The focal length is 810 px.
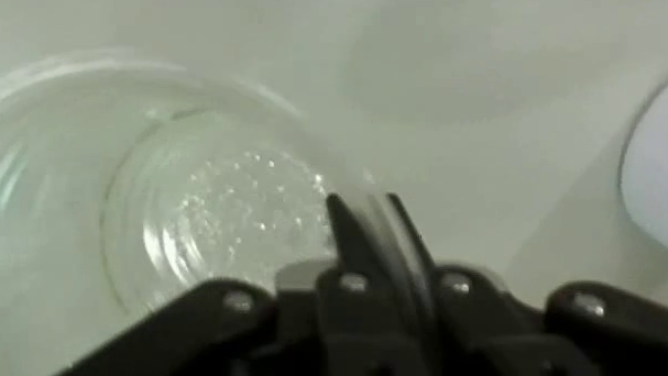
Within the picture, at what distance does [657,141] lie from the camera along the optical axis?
13.84 inches

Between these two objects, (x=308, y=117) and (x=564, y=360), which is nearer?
(x=564, y=360)

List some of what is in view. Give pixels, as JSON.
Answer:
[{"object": "clear cup", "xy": [85, 235]}]

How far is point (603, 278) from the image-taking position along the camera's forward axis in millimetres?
407

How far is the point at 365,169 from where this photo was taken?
304 millimetres

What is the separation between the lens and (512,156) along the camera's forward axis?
0.336m

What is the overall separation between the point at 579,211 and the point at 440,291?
10.20 inches

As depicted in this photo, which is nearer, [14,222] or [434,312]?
[434,312]

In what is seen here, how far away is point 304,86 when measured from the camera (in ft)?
0.889

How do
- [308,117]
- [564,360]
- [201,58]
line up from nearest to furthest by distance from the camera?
[564,360] → [201,58] → [308,117]

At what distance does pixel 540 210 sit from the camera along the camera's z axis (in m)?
0.361

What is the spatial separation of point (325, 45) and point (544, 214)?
0.473 ft

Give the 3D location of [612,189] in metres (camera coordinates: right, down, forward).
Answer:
(0.119, 0.000, 0.375)

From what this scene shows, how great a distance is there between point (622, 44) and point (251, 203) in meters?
0.177

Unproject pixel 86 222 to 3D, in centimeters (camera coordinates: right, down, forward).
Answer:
(-7.3, 1.0, 23.1)

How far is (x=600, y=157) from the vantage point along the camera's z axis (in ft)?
1.185

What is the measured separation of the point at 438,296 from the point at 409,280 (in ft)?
0.037

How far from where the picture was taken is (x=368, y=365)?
101mm
